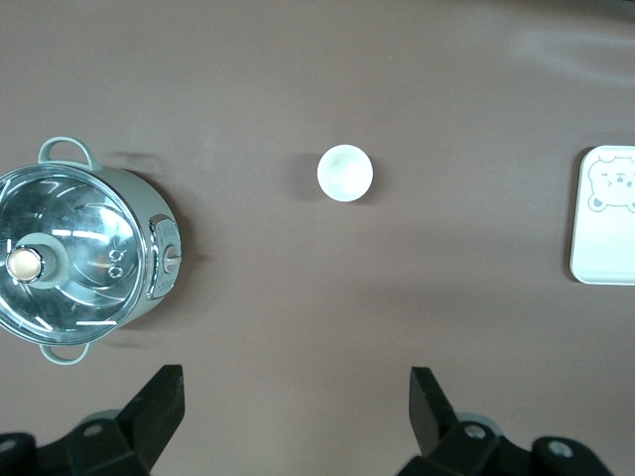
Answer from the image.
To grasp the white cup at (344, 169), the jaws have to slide right.
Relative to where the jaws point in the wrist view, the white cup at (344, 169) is 5.2 inches up.
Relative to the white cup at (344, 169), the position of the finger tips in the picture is lower.
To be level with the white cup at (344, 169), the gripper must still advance 15.9 inches.
